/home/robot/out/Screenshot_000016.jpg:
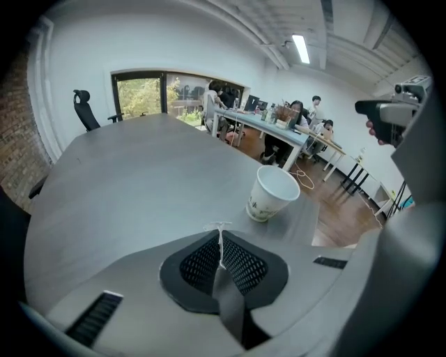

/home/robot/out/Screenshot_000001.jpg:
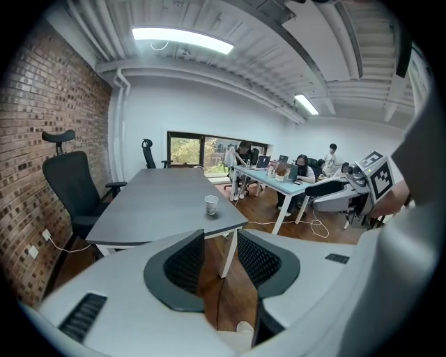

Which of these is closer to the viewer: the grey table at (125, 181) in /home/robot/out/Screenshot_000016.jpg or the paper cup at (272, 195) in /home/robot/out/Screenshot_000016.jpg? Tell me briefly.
The paper cup.
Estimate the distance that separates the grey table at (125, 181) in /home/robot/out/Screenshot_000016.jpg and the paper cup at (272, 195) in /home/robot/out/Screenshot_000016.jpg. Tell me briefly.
Roughly 30 cm in a straight line.
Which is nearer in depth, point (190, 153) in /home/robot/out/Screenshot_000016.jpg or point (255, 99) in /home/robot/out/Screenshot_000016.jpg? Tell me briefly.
I'd say point (190, 153) in /home/robot/out/Screenshot_000016.jpg.
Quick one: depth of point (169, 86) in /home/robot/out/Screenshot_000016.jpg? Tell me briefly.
Estimated at 145 cm.
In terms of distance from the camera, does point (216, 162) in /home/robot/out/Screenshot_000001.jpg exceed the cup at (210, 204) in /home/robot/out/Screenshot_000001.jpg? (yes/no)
yes
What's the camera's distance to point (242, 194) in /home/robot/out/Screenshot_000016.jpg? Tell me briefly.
Somewhere near 23 cm.
